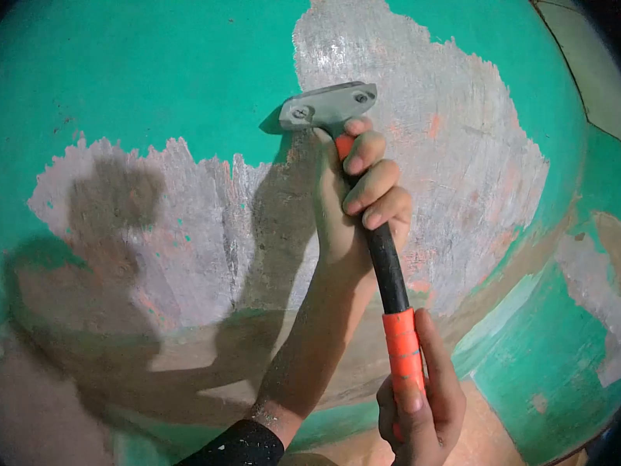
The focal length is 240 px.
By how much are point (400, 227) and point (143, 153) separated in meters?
0.239

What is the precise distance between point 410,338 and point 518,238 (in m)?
0.698

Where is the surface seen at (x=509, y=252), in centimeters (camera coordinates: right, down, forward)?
(62.2, 5.2, 54.7)

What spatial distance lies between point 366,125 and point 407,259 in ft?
0.866

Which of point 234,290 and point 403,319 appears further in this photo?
point 234,290

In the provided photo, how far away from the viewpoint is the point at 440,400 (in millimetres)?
121

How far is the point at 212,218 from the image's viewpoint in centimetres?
23.7

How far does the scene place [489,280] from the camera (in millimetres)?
574

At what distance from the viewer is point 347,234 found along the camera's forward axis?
0.568 ft

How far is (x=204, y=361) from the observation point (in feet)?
1.150

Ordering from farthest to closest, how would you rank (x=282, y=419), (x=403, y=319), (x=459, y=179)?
1. (x=459, y=179)
2. (x=282, y=419)
3. (x=403, y=319)

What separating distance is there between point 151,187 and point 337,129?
0.184 metres

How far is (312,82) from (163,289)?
296 mm

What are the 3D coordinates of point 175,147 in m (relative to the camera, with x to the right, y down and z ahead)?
(-0.124, -0.081, 0.187)

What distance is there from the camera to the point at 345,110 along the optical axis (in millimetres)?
183

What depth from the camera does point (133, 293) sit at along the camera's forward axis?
0.803 feet

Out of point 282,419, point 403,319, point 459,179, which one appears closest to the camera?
point 403,319

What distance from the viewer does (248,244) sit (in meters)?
0.268

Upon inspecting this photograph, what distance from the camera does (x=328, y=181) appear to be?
0.572 feet

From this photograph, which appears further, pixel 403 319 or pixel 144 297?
pixel 144 297

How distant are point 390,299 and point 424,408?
85 millimetres

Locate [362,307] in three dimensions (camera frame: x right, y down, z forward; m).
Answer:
(0.048, 0.067, 0.207)
